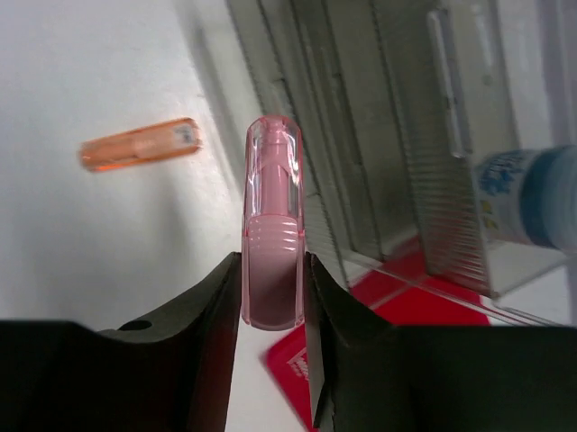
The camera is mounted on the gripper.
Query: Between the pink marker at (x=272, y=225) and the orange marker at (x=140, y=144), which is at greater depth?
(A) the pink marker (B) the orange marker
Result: (B) the orange marker
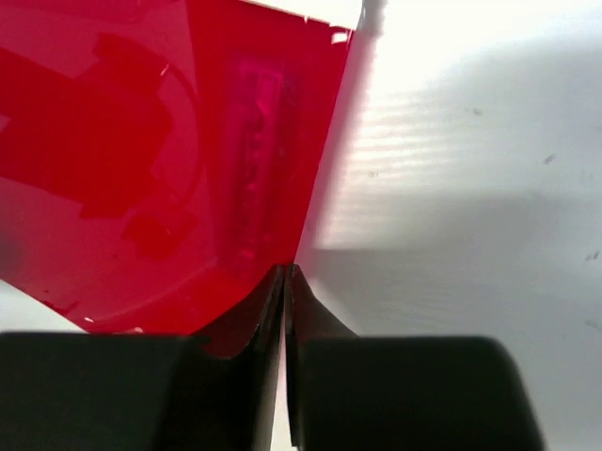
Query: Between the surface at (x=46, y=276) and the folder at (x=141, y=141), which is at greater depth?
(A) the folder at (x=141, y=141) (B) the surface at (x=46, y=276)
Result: (B) the surface at (x=46, y=276)
